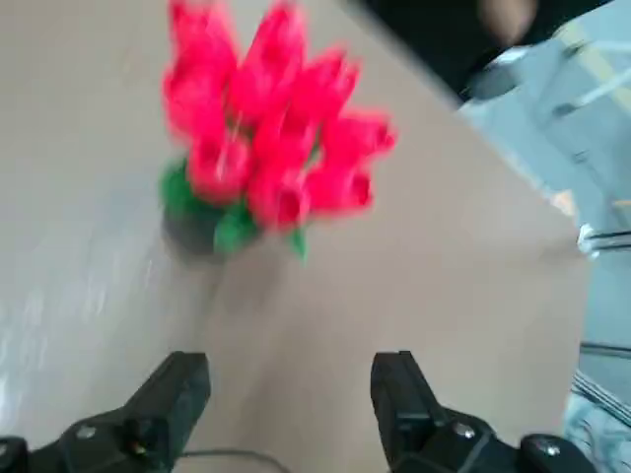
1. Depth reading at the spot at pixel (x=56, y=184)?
0.429 m
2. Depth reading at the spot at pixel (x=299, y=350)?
0.524 m
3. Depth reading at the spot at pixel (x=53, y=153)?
0.432 m
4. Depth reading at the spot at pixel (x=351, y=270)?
0.578 m
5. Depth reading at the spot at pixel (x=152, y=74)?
0.493 m
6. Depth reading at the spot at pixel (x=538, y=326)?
0.742 m
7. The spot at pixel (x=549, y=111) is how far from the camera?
2.370 m
